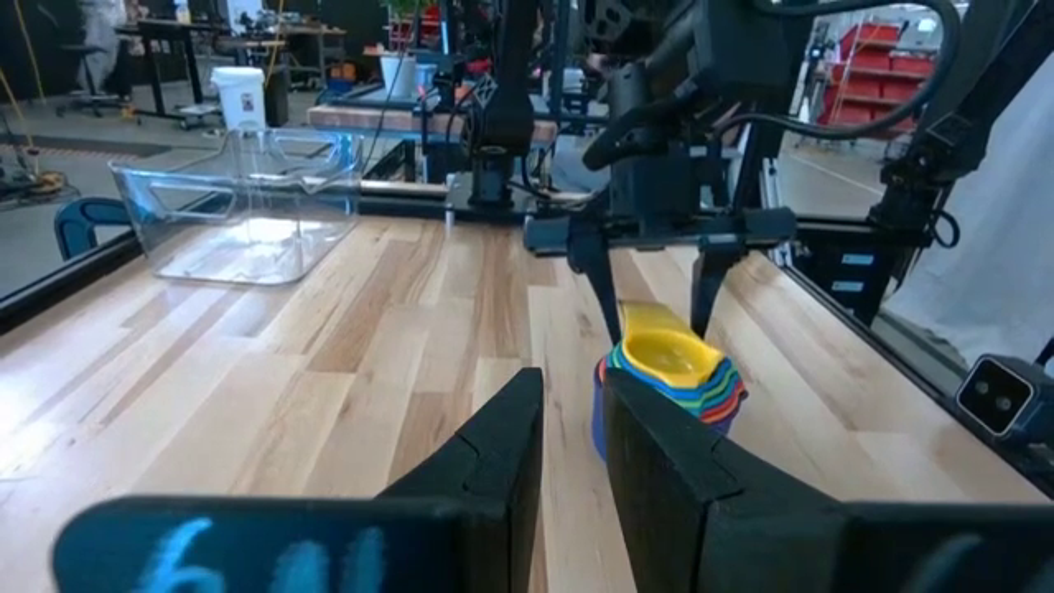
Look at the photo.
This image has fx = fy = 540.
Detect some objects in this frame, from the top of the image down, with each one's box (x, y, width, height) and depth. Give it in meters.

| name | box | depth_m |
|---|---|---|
| black desk | [115, 20, 114, 99] | 3.970 |
| white plastic bucket | [380, 54, 37, 45] | 2.077 |
| clear plastic bin | [110, 128, 252, 157] | 0.485 |
| blue chair | [54, 198, 76, 62] | 0.558 |

